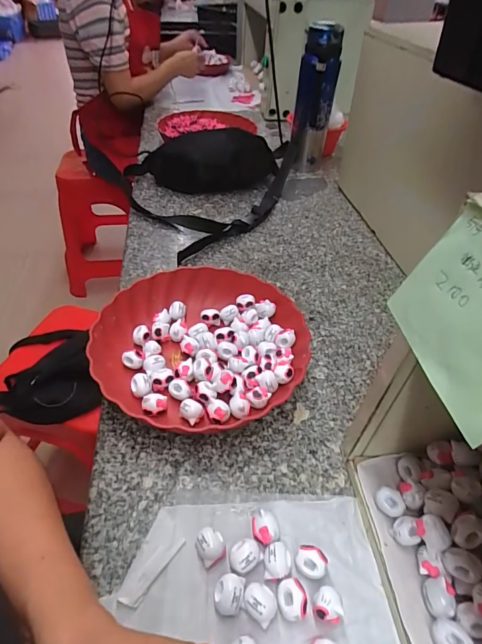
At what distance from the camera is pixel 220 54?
1.519m

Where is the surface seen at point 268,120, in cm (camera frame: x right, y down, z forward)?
(8.5, -61.4, 116.3)

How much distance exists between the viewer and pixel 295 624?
28.7cm

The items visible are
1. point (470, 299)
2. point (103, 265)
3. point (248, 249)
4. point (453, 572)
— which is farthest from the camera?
point (103, 265)

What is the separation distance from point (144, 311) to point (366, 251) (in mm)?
403

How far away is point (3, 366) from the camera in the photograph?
2.648ft

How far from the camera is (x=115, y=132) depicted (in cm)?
132.3

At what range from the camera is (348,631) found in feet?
0.937

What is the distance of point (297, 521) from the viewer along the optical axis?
33.5cm

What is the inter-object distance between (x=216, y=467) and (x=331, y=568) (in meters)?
0.130

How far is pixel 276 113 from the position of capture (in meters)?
1.144

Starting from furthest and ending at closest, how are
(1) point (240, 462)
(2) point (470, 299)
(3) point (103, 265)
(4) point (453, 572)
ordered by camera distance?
(3) point (103, 265) > (1) point (240, 462) > (4) point (453, 572) > (2) point (470, 299)

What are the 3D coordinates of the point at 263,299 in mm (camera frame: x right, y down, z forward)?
(29, -29, 499)

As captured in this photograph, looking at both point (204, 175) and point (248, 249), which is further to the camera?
point (204, 175)

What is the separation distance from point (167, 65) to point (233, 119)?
444 millimetres

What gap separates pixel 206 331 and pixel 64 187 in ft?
4.745

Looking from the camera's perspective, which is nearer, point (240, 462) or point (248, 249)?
point (240, 462)

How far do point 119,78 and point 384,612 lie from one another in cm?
137.8

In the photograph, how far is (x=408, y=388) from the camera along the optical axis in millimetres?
284

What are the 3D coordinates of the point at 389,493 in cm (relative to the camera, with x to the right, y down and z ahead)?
(12.8, 14.7, 32.6)

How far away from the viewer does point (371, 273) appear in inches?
24.40

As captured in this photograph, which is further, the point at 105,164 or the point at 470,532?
the point at 105,164
